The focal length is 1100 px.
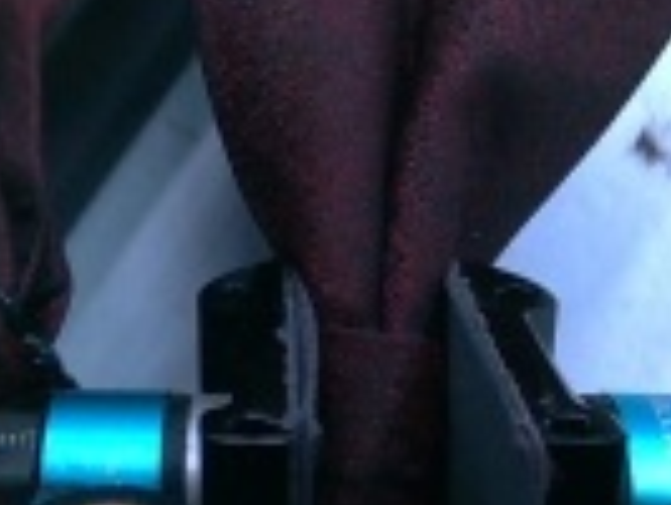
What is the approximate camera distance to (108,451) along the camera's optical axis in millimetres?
77

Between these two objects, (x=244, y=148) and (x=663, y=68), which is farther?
(x=663, y=68)

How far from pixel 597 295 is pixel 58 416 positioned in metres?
0.071

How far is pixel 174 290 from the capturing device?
0.131 m

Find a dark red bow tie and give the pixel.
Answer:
[431, 22]

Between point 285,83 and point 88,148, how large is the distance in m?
0.043

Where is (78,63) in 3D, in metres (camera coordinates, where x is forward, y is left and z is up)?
(0.102, 0.024, 0.018)

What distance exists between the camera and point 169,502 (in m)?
0.071

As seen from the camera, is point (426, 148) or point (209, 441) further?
point (426, 148)

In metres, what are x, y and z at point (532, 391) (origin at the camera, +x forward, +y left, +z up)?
(0.080, -0.014, -0.010)

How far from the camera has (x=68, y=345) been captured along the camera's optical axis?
5.09 inches

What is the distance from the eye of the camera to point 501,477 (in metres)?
0.078

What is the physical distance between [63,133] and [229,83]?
0.082 feet

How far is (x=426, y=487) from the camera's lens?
92mm

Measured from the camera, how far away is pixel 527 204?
0.333 ft

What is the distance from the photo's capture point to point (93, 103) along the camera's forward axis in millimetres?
115

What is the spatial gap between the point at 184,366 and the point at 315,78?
0.137 ft
